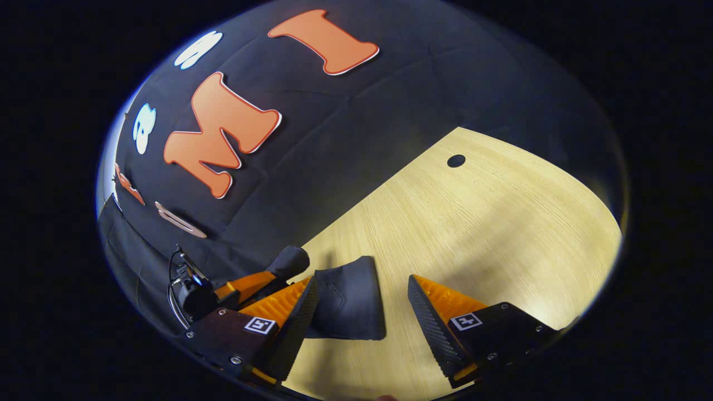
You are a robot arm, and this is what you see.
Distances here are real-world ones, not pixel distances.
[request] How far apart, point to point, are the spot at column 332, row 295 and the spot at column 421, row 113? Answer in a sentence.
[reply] The distance is about 24.2 inches.
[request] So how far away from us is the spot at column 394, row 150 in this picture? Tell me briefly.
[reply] 20.7 inches or so.
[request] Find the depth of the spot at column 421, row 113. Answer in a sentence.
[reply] I'd say 17.8 inches.
